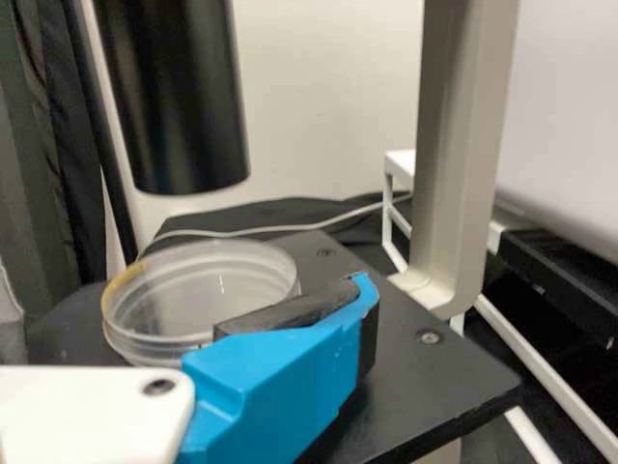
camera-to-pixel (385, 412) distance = 17.0 centimetres.
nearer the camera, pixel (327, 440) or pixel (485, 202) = Pixel (327, 440).
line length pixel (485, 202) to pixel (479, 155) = 2.7 centimetres.
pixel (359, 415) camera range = 16.9 centimetres.
